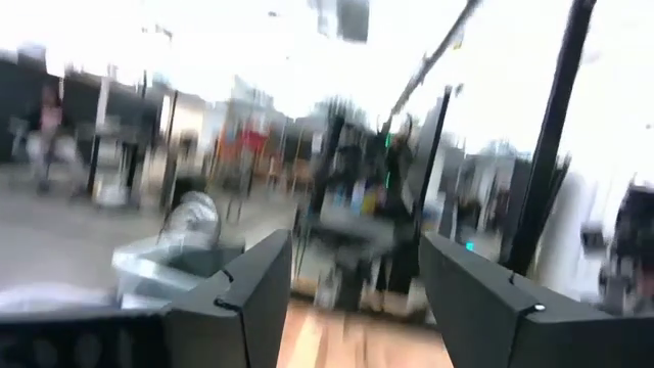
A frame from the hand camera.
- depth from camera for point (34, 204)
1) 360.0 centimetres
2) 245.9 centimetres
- 2
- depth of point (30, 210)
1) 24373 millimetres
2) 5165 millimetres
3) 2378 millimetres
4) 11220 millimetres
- 3
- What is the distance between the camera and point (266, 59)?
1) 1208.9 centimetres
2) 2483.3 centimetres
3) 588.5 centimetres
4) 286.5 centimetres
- 4
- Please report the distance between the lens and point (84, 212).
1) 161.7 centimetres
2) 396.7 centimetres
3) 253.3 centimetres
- 3
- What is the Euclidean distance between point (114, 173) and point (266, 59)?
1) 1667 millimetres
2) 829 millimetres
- 1
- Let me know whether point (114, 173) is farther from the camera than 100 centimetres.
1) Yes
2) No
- 1
